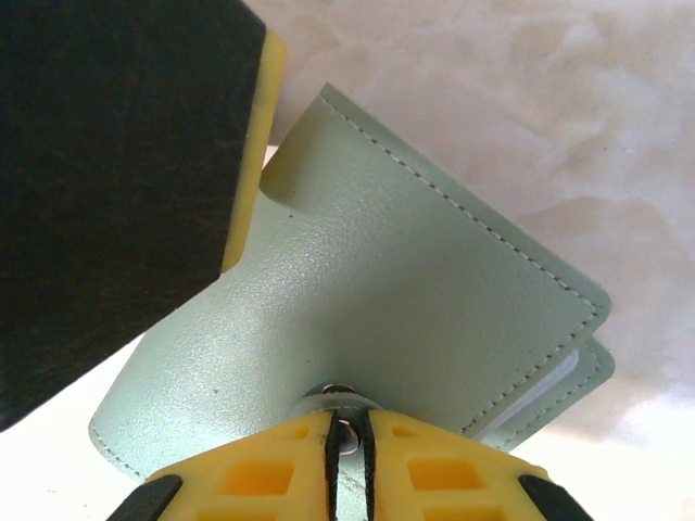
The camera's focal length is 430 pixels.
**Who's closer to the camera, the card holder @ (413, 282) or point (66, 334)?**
Point (66, 334) is the nearer one.

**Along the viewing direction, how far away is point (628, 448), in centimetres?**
That's 9.8 centimetres.

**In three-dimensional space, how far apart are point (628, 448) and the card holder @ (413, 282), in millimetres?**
About 66 millimetres apart.

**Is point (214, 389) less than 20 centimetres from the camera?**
yep

